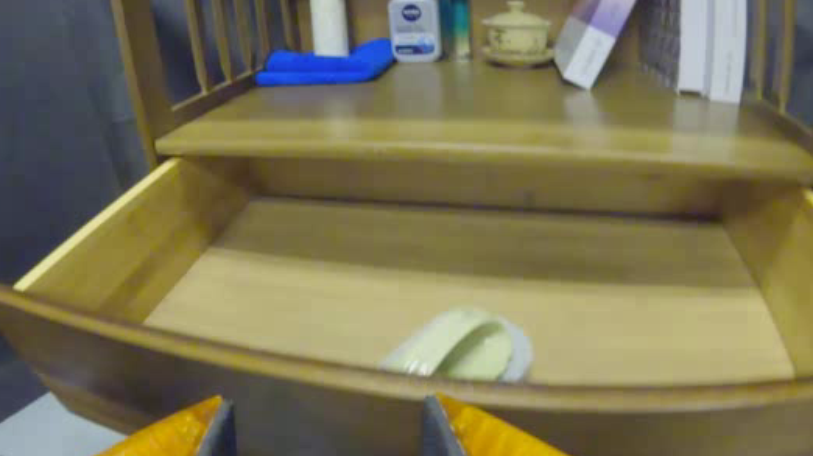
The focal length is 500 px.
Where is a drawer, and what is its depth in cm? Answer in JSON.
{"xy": [735, 364], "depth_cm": 24.0}
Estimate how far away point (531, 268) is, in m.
0.37
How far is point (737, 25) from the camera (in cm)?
32.7
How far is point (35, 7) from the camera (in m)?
0.95
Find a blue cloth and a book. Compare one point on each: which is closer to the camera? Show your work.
Blue cloth: pixel (293, 69), depth ≈ 53.6 cm
Book: pixel (605, 2), depth ≈ 38.0 cm
Compare the depths: 38.0 < 53.6
Answer: book
